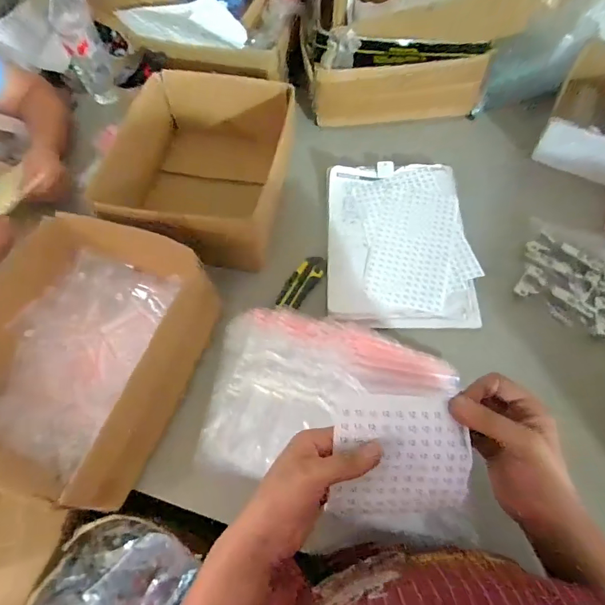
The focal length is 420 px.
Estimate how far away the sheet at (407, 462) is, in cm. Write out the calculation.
Edges: (333, 448), (472, 448)
Actual size across the line of sight: about 12.4 cm
Apparent size = 472 - 333 = 139 px
Depth = focal length * actual size / apparent size = 420 * 12.4 / 139 = 37.5 cm
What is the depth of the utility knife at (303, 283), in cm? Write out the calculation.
Edges: (321, 257), (282, 307)
Actual size across the line of sight: about 10.1 cm
Apparent size = sqrt((321 - 282)^2 + (307 - 257)^2) = 63 px
Depth = focal length * actual size / apparent size = 420 * 10.1 / 63 = 67.3 cm
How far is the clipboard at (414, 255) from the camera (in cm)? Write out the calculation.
Edges: (404, 165), (404, 328)
Actual size across the line of sight: about 27.5 cm
Apparent size = 328 - 165 = 163 px
Depth = focal length * actual size / apparent size = 420 * 27.5 / 163 = 70.9 cm
